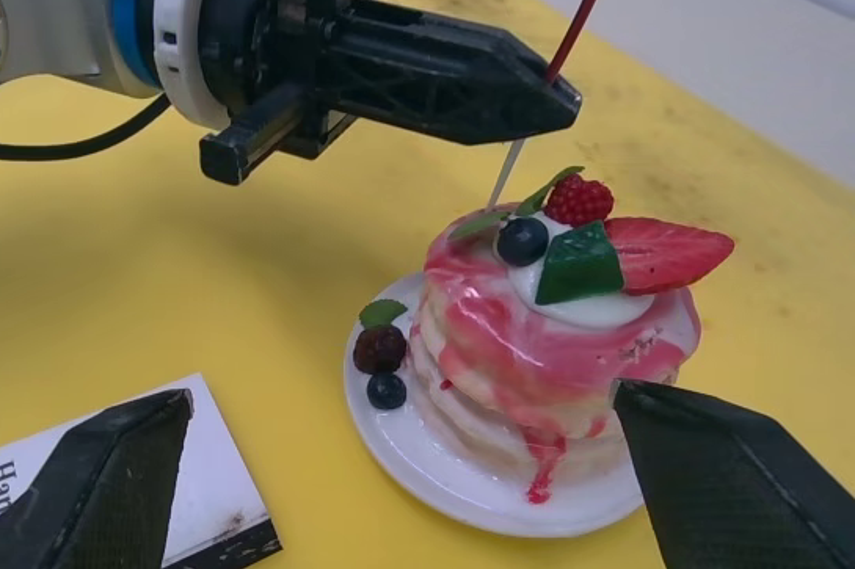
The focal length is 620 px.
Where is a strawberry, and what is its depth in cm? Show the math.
Location: (661, 256)
Edge pixels: (618, 256), (727, 256)
Size in pixels = 727 - 618 = 109 px
Actual size ≈ 2.8 cm
Distance from the camera = focal length * actual size / size in pixels = 620 * 2.8 / 109 = 15.9 cm
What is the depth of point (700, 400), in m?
0.084
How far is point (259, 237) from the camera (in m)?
0.279
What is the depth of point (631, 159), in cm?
33.9
